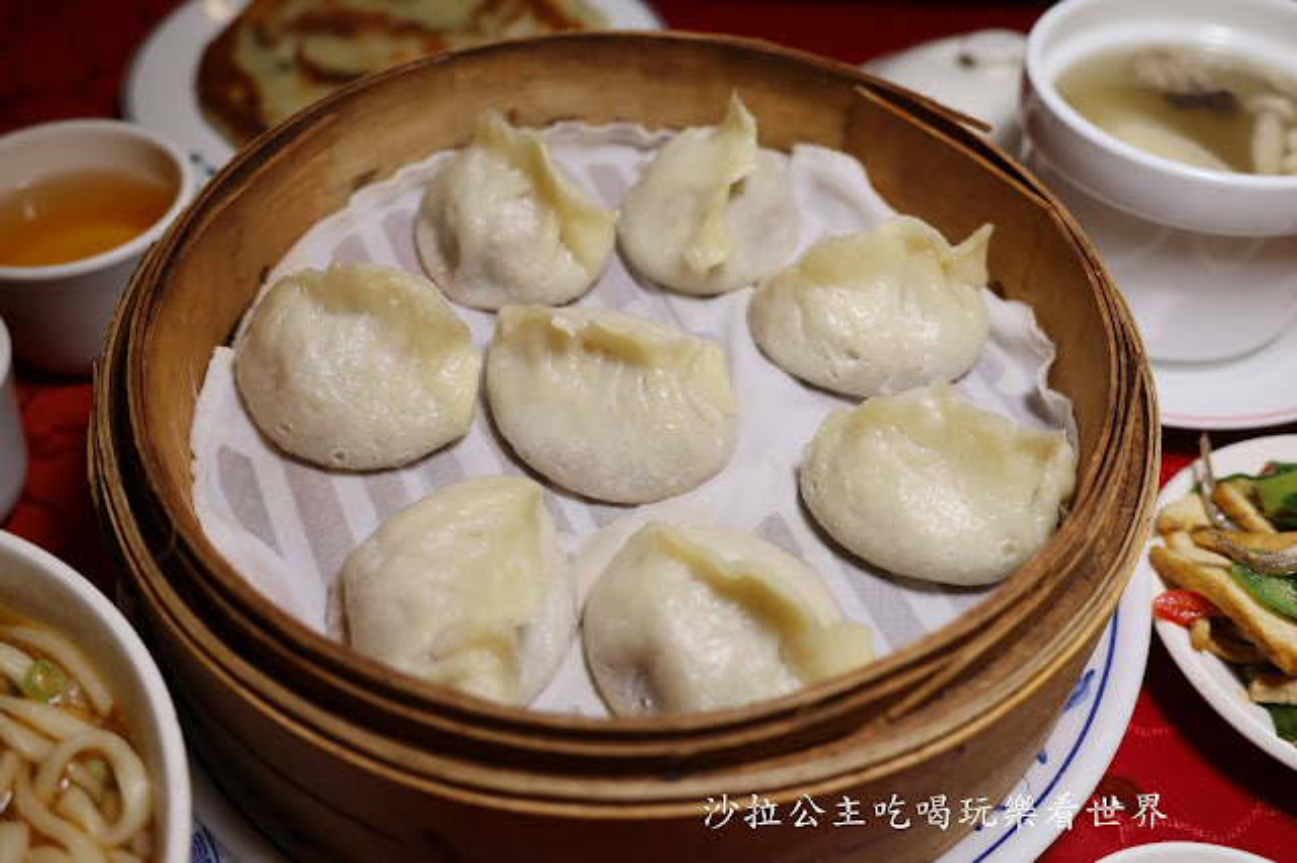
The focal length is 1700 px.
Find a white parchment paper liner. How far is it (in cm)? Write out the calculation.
Location: (744, 495)
Endpoints: (197, 452), (1042, 379)
Span in the image = sqrt((1042 - 197)^2 + (452 - 379)^2) = 848 px
True span: about 22.6 cm
Depth = focal length * true span / span in the image = 1700 * 22.6 / 848 = 45.3 cm
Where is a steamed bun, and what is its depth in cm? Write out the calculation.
Location: (712, 622)
Endpoints: (582, 620), (868, 629)
Span in the image = sqrt((868 - 582)^2 + (629 - 620)^2) = 286 px
True span: about 6.8 cm
Depth = focal length * true span / span in the image = 1700 * 6.8 / 286 = 40.4 cm
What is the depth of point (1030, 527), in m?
0.425
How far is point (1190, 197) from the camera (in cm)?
48.4
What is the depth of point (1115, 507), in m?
0.404
